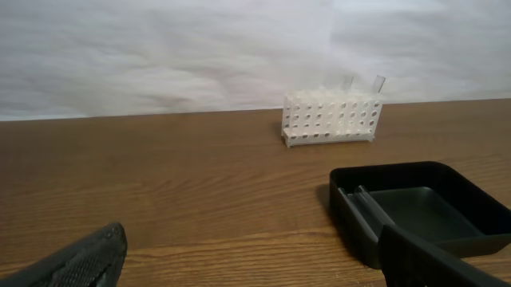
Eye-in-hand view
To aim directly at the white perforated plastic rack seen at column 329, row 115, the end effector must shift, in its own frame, down.
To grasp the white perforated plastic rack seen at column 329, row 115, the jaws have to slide right.
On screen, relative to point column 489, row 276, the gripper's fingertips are higher.
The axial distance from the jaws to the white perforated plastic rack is 14.8 inches.
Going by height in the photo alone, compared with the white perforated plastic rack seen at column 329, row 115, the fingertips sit lower.
